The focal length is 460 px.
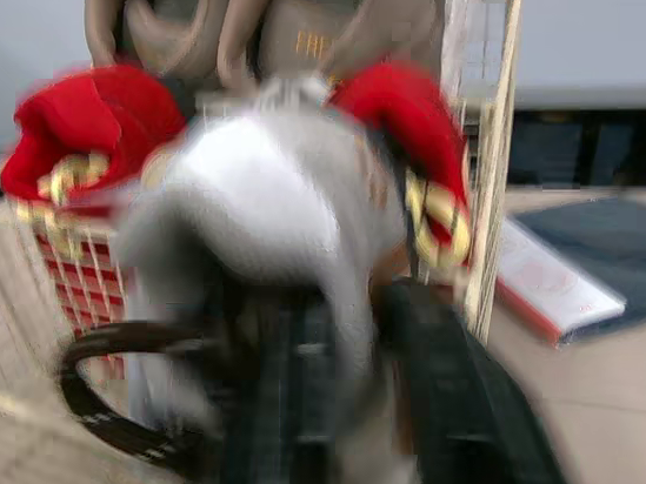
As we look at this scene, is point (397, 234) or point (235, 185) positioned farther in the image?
point (397, 234)

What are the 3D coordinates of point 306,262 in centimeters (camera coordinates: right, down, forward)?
(-0.3, 0.3, 7.3)

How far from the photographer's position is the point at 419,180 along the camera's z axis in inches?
5.27

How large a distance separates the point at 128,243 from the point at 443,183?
88 mm

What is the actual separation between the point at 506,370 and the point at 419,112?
80 mm

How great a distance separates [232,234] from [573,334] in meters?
0.31

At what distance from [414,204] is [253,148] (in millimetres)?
65

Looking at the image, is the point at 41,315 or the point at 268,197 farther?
the point at 41,315

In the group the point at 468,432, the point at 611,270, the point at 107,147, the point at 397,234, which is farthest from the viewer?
the point at 611,270

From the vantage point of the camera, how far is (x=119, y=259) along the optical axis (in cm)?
8.1

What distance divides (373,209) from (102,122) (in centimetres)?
12.8

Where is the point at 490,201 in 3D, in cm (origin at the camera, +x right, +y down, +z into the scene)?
(5.2, -1.3, 14.3)

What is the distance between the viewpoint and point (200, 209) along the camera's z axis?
74mm

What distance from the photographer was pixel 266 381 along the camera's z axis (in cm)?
6.5

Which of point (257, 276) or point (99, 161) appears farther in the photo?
point (99, 161)

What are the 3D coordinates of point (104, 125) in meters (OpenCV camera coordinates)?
(-0.084, -0.045, 0.173)

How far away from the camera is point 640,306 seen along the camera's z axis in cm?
32.3

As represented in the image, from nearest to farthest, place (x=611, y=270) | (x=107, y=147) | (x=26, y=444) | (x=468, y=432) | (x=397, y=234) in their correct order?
1. (x=468, y=432)
2. (x=397, y=234)
3. (x=107, y=147)
4. (x=26, y=444)
5. (x=611, y=270)

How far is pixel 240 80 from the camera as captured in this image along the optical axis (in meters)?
0.20

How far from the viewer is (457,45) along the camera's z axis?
0.18m

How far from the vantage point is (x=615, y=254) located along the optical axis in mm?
380

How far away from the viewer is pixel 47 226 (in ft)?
0.64

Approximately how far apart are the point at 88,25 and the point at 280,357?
0.745 ft
